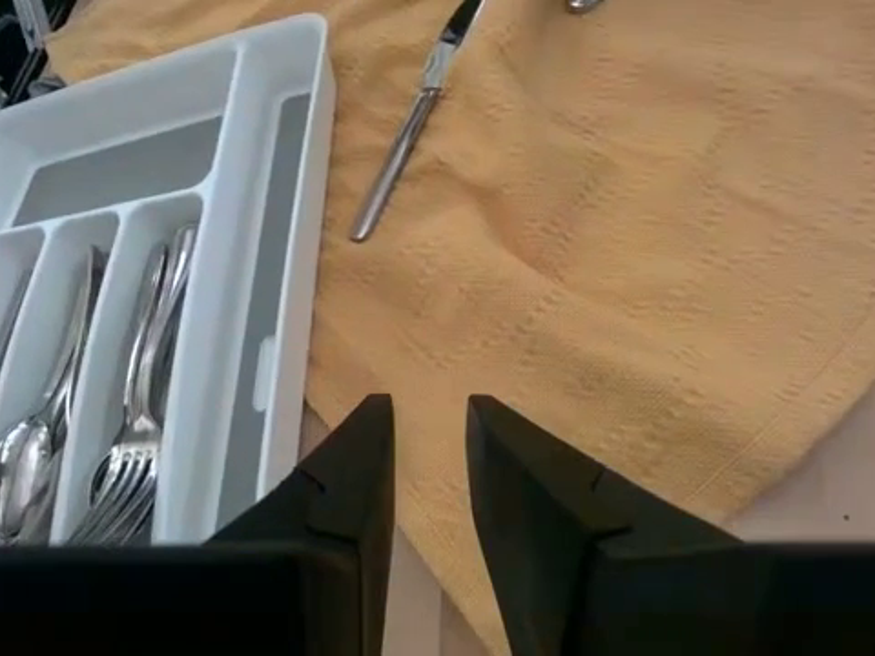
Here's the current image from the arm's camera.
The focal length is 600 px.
To move the white divided plastic tray near (256, 164) closer to the middle of the picture, which way would it have to go, right or left?
[A] left
[B] right
[B] right

In an upside-down mirrored copy of this picture, flipped only top to bottom, which half holds the part of the white divided plastic tray near (256, 164): right or left?
[A] right
[B] left
[B] left

